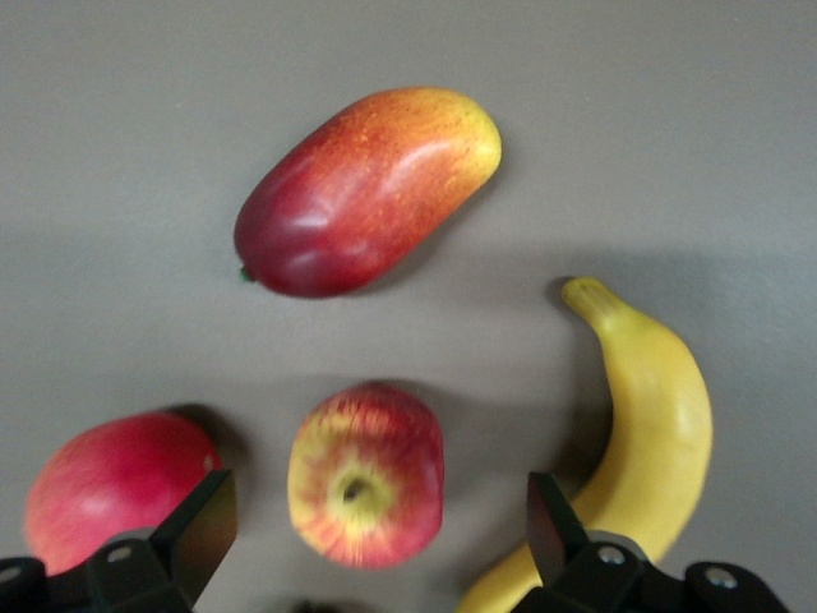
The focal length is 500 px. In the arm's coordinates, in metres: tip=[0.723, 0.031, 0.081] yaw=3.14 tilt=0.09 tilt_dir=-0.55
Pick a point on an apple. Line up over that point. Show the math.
Apple: at (368, 473)
Spot straight below the gripper: (391, 469)
Offset right in the image ~ -0.009 m
Offset up in the image ~ -0.002 m
Image right, in the arm's axes = (cos(yaw), sin(yaw)) = (cos(3.14), sin(3.14)) = (-1.000, 0.002)
Image up, in the arm's axes = (-sin(yaw), cos(yaw)) = (-0.002, -1.000)
Move = offset right * image right + offset up * image up = -0.009 * (-1.000, 0.002) + (-0.002) * (-0.002, -1.000) = (0.009, 0.002) m
Target = tip + move = (0.723, 0.031) + (0.009, 0.002) = (0.732, 0.033) m
Length of the move = sqrt(0.009**2 + 0.002**2) = 0.009 m
Lined up before the move (within 0.02 m)? 0.009 < 0.02, so yes
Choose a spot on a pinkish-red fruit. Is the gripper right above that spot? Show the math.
Pinkish-red fruit: at (112, 492)
Spot straight below the gripper: (391, 469)
Offset right in the image ~ -0.113 m
Offset up in the image ~ -0.010 m
Image right, in the arm's axes = (cos(yaw), sin(yaw)) = (cos(3.14), sin(3.14)) = (-1.000, 0.002)
Image up, in the arm's axes = (-sin(yaw), cos(yaw)) = (-0.002, -1.000)
Move = offset right * image right + offset up * image up = -0.113 * (-1.000, 0.002) + (-0.010) * (-0.002, -1.000) = (0.113, 0.010) m
Target = tip + move = (0.723, 0.031) + (0.113, 0.010) = (0.836, 0.041) m
Length of the move = sqrt(0.113**2 + 0.010**2) = 0.113 m
Lined up (within 0.02 m)? 0.113 >= 0.02, so no
